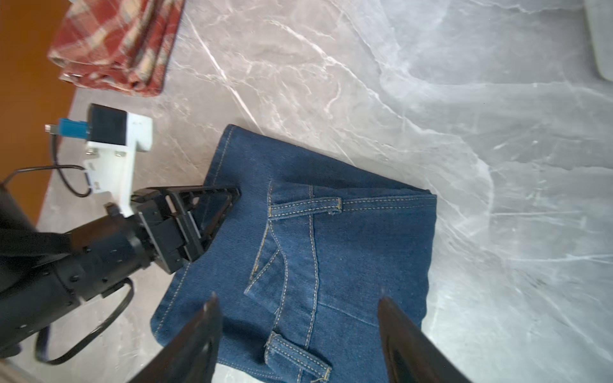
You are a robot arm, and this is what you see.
Any idea how far the denim at (348, 248) is from the red-and-cream plaid skirt at (122, 43) (centimetres)? Tell me briefly.
Roughly 46.3 cm in a straight line.
If I drew a straight line from pixel (253, 44) to pixel (239, 316), how long would it be (centimetres)? Tell me briefly.
About 36.0 cm apart.
Tell me the distance between the camera and the red-and-cream plaid skirt at (122, 43). In centimetres, please. Tell me briefly.
35.6 cm or so.
In this image, which is closer: pixel (239, 316) or pixel (253, 44)? Answer in a sentence.
Pixel (239, 316) sits closer.
camera distance: the denim at (348, 248) less than pixel (222, 142)?
Yep.
